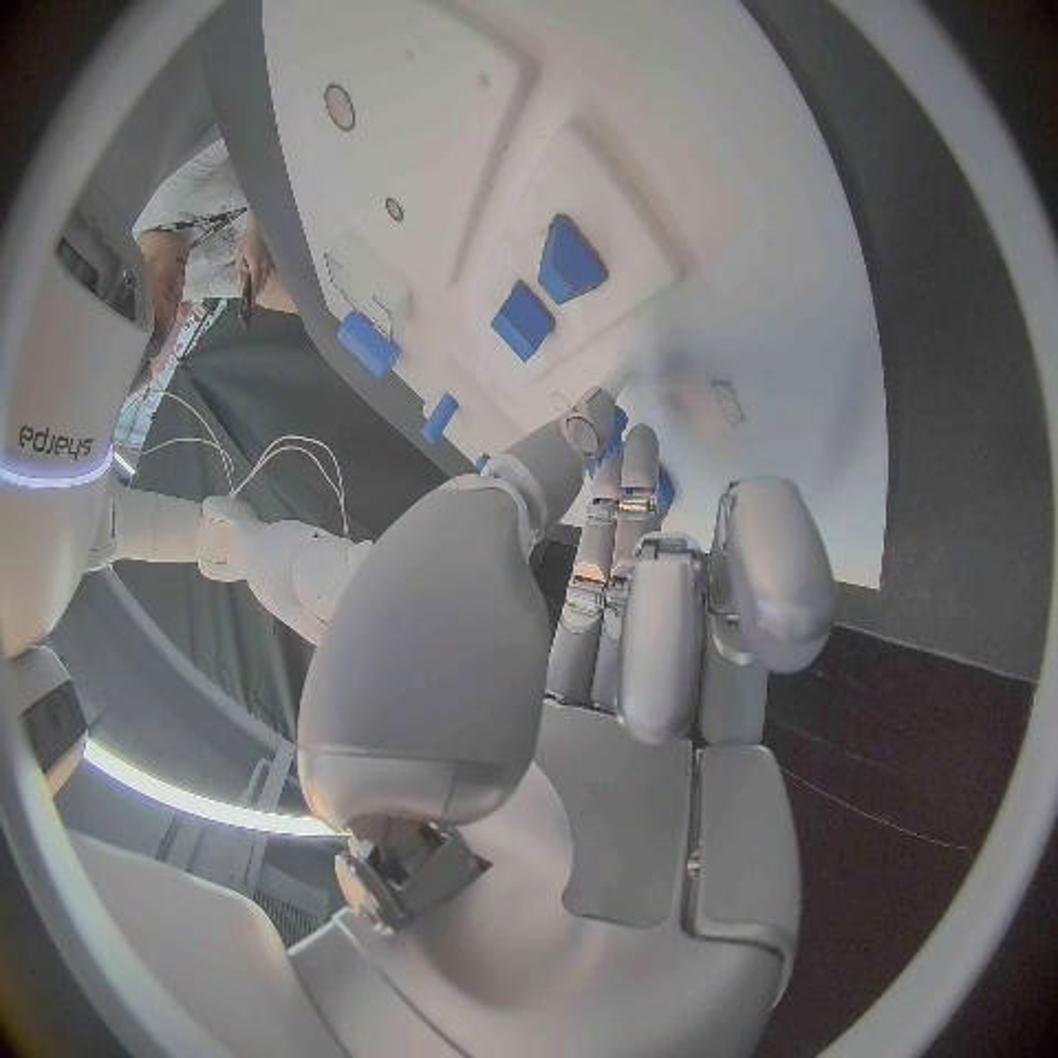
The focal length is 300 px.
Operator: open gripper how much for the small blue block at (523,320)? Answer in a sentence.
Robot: I'd say 2.1 centimetres.
